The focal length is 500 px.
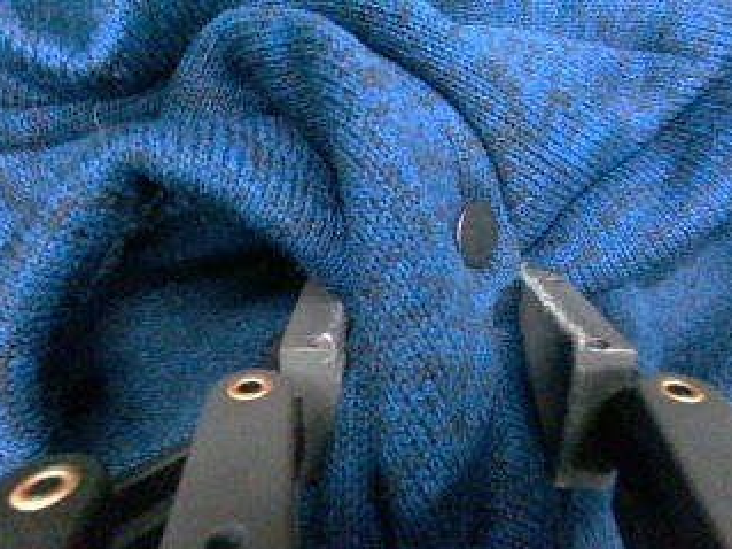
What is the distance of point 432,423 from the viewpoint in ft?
0.238

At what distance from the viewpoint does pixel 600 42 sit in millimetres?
121

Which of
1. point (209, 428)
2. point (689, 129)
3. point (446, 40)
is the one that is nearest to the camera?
point (209, 428)

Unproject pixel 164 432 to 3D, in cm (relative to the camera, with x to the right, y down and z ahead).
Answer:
(-3.6, 2.8, 9.1)

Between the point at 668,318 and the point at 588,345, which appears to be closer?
the point at 588,345

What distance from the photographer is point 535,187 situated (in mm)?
92

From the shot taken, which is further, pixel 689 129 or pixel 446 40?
pixel 689 129

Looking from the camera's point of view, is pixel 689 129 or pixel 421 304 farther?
pixel 689 129

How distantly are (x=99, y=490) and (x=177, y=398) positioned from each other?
3.7cm

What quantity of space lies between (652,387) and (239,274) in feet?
0.245

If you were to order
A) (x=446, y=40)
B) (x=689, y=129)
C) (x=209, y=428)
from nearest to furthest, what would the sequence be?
(x=209, y=428)
(x=446, y=40)
(x=689, y=129)

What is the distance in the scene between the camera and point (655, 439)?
59 mm

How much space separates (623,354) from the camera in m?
0.068

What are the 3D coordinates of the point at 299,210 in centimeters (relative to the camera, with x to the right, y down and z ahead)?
(-1.1, -1.0, 8.1)

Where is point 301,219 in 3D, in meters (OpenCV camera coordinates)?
(-0.010, -0.009, 0.081)

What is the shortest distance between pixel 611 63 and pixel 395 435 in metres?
0.100

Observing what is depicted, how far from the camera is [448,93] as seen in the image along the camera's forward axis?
0.308 ft

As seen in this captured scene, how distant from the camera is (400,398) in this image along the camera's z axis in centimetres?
7.3

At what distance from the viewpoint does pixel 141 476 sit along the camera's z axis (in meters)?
0.064

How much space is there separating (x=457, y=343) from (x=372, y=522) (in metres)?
0.030

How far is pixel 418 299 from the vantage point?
0.246 feet

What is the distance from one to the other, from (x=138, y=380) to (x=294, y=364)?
0.039 meters

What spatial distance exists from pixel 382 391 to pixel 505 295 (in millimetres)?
31
